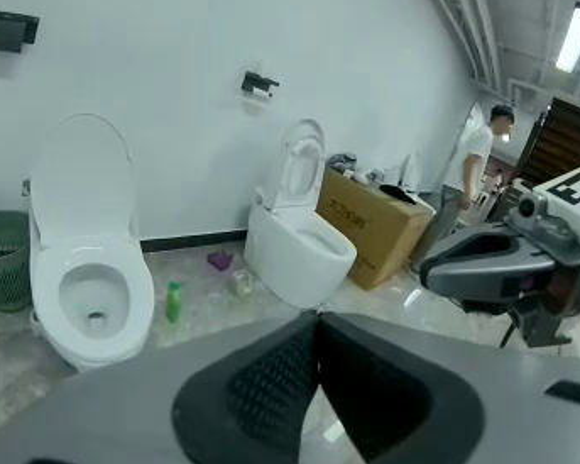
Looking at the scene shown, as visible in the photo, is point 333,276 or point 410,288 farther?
point 410,288

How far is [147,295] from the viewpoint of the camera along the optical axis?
77.2 cm

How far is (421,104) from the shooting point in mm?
2525

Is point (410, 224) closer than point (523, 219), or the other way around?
point (523, 219)

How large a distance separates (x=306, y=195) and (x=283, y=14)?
1084 millimetres

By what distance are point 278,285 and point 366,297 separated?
2.274 feet

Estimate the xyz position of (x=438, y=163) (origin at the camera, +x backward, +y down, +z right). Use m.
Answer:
(-3.922, -1.139, 2.607)

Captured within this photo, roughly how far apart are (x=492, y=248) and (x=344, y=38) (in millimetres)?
1792

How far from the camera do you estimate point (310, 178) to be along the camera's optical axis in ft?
5.15

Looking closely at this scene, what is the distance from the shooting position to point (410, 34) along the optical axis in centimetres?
174.1

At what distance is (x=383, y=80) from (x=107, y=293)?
93.51 inches

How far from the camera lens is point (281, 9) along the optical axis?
1065mm

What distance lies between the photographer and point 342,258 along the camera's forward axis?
129.8 centimetres

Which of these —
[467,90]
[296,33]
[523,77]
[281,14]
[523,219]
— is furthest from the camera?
[467,90]

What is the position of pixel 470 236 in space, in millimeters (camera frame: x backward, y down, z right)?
(-218, 10, 176)

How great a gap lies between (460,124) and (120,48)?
16.451 ft

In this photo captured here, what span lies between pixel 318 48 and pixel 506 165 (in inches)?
226.98

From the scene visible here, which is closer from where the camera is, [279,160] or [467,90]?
[279,160]

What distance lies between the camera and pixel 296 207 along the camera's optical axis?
1.58 m

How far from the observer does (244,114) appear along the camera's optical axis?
4.423 feet

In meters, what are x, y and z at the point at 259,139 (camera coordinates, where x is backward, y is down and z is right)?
(-1.516, -0.566, -0.197)

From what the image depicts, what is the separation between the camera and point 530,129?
146.15 inches

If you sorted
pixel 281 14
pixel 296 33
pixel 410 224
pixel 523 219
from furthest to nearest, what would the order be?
pixel 410 224
pixel 296 33
pixel 281 14
pixel 523 219
